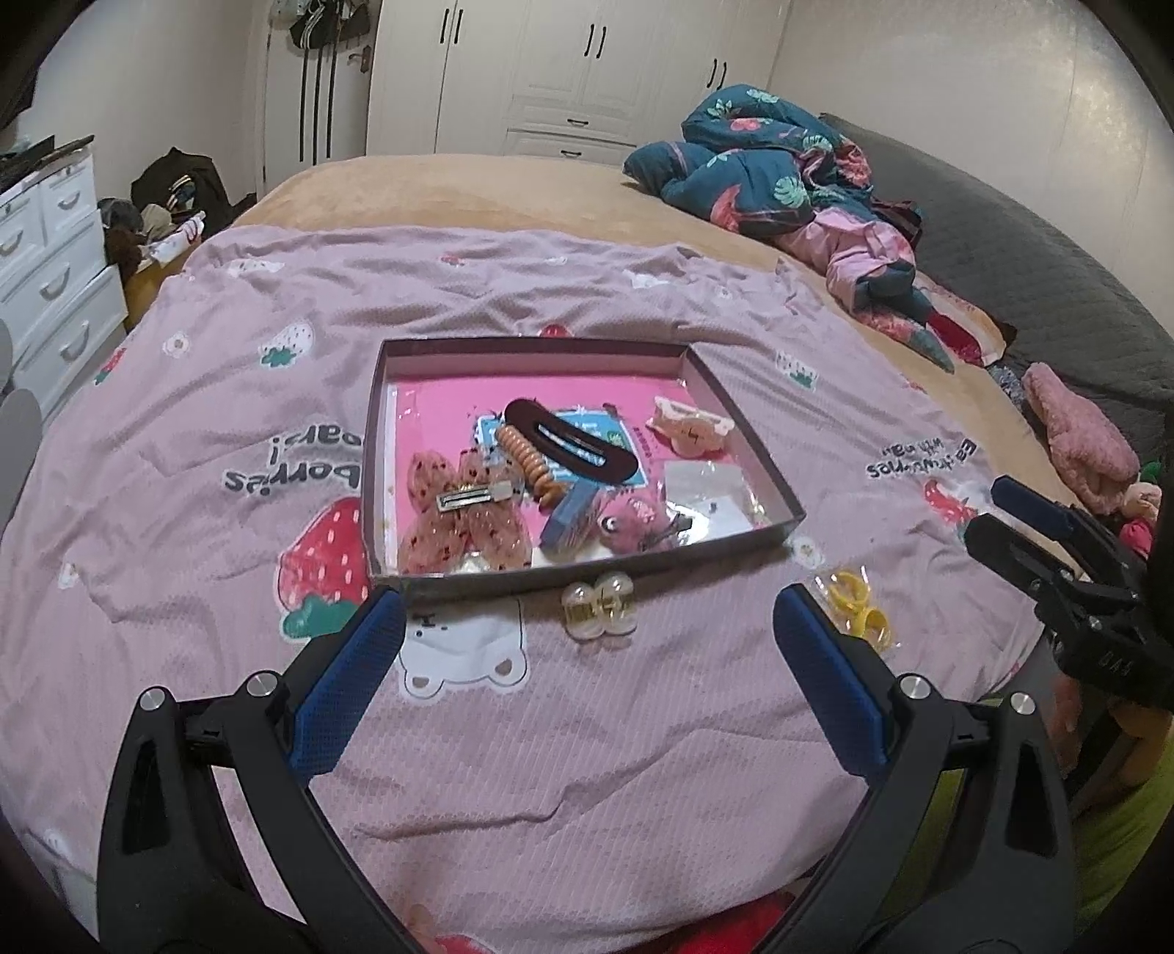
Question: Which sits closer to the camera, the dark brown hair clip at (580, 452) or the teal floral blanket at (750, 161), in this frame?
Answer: the dark brown hair clip

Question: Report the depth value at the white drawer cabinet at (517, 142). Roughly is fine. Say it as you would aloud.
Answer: two hundred nine centimetres

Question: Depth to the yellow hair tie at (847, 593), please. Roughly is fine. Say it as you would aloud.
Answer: thirty centimetres

